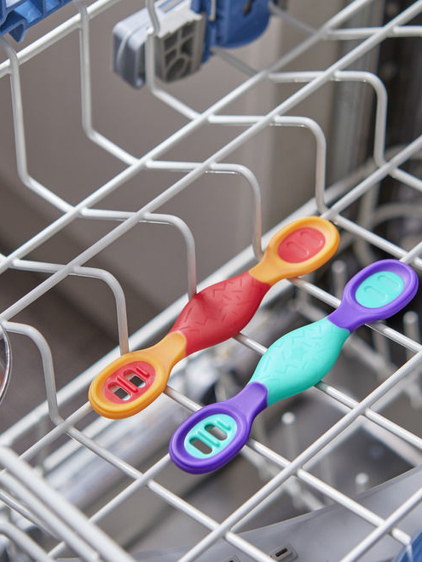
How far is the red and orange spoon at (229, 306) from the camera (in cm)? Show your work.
Edge pixels: (95, 412), (331, 221)
Actual size across the line of sight ≈ 11.5 cm
Apparent size = sqrt((331 - 95)^2 + (412 - 221)^2) = 304 px
Focal length ≈ 2310 px
Depth = focal length * actual size / apparent size = 2310 * 11.5 / 304 = 87.4 cm
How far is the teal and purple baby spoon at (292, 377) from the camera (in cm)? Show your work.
Edge pixels: (178, 466), (407, 264)
Actual size across the line of sight ≈ 11.4 cm
Apparent size = sqrt((407 - 178)^2 + (466 - 264)^2) = 305 px
Depth = focal length * actual size / apparent size = 2310 * 11.4 / 305 = 86.3 cm
